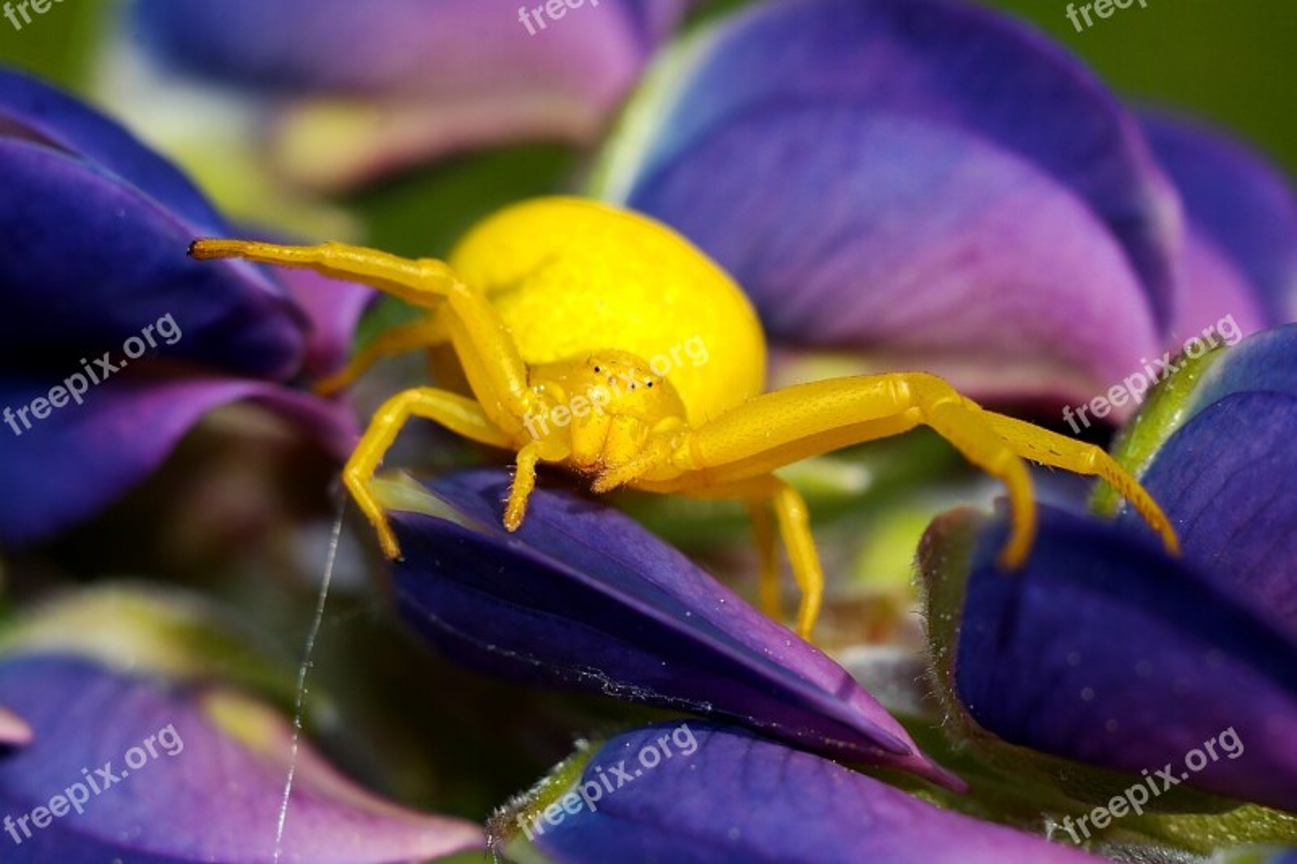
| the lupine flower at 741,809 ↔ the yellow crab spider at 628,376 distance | 1 centimeter |
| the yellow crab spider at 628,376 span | 2 centimeters |
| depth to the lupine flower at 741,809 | 5 centimeters |
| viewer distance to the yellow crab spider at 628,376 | 6 centimeters |
